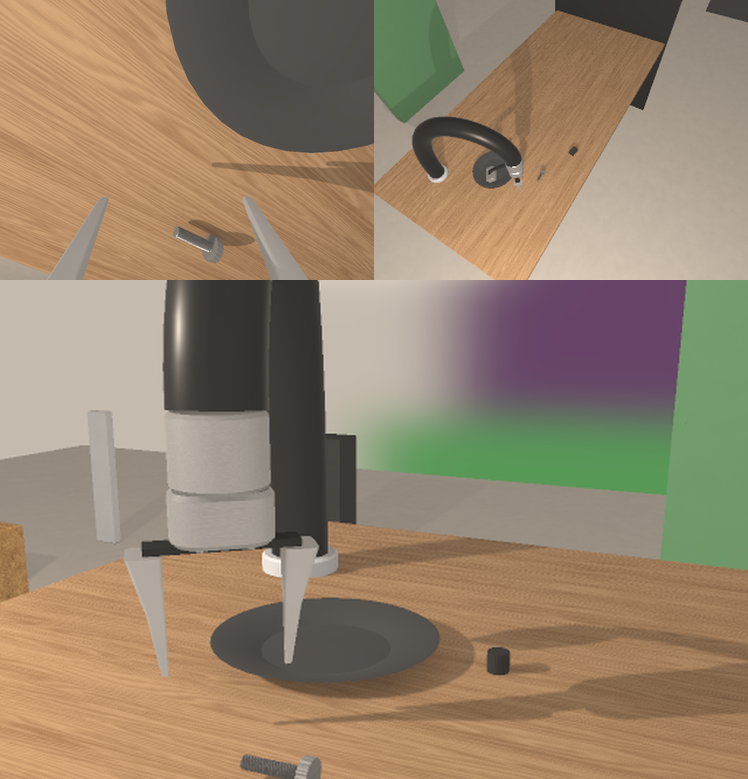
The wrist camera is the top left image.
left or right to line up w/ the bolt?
right

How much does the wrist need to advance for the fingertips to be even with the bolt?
2.7 cm

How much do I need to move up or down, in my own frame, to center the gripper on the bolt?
9.6 cm down

